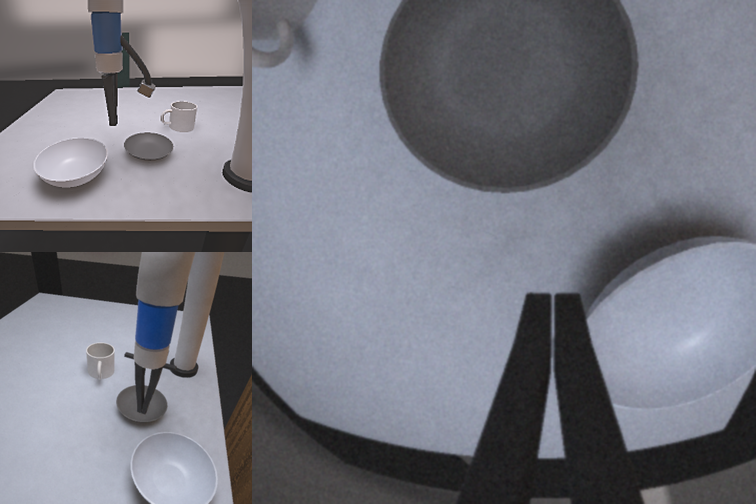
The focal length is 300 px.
* **the spot at pixel x=407, y=322 depth (from camera) (m):** 0.26
* **shallower of the spot at pixel x=683, y=140 and the spot at pixel x=340, y=133:** spot at pixel x=683, y=140
* **depth of the bowl at x=508, y=68 (m):** 0.14
* **distance from camera to the spot at pixel x=687, y=208 (m):** 0.16
* **the spot at pixel x=300, y=391 distance from lens (m):** 0.44
* **3D dist the bowl at x=508, y=68 to the spot at pixel x=665, y=255 (m):** 0.13
